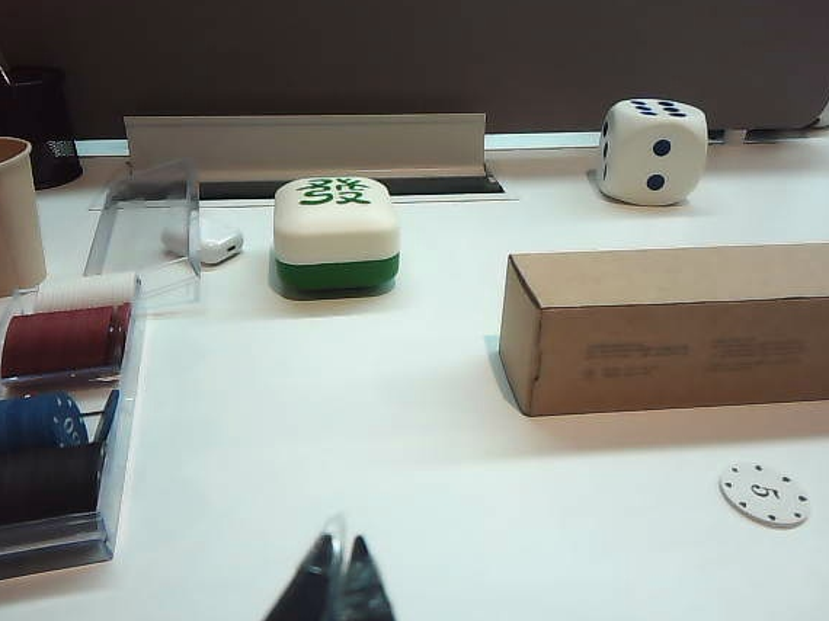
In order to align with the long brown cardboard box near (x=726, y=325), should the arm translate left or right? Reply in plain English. For alignment with the long brown cardboard box, the direction of travel is right.
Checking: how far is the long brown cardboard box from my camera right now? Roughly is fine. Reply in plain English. The camera is separated from the long brown cardboard box by 340 millimetres.
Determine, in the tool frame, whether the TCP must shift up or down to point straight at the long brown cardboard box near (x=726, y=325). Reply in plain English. For pointing at the long brown cardboard box near (x=726, y=325), the required vertical shift in the end effector's frame is down.
